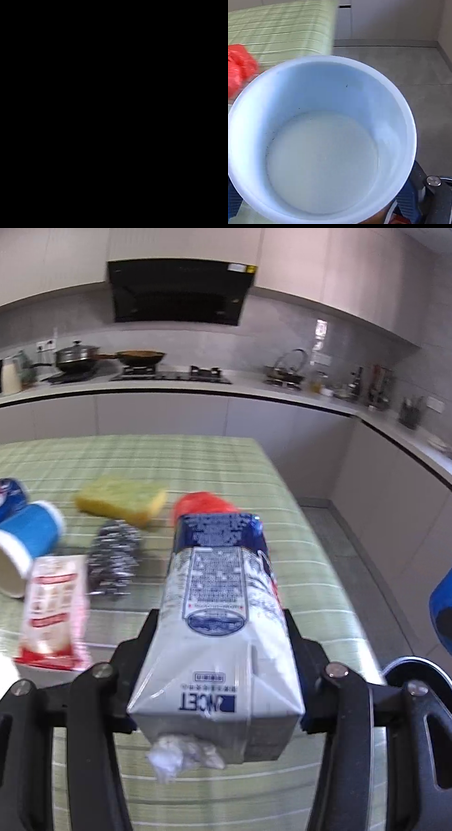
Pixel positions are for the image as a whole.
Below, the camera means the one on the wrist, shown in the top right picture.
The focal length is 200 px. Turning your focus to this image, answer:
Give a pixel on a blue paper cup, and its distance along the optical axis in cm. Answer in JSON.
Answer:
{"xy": [320, 140], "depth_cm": 11.4}

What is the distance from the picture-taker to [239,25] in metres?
0.429

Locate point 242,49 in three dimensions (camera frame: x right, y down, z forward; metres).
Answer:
(-0.152, -0.096, 0.277)

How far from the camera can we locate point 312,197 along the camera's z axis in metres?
0.098

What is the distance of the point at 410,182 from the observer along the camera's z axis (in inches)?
3.15

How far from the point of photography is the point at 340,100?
4.39 inches

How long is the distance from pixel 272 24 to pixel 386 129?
41.4 cm

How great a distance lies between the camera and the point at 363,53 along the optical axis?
1746 millimetres

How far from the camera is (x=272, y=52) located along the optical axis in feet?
1.086

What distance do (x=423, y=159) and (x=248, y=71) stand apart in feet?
3.561

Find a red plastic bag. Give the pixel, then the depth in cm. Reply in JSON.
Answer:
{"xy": [232, 71], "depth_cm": 24.7}

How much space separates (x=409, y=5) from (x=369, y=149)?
1.720 meters

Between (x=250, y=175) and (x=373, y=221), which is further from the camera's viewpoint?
(x=373, y=221)

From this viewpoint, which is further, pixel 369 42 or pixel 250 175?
pixel 369 42

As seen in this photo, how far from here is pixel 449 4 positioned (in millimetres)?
1325

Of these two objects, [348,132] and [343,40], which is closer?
[348,132]

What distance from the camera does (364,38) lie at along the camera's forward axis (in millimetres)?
1744

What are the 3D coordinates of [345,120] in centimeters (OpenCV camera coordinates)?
(0.3, 0.5, 11.6)

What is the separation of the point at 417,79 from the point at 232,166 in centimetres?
161.3
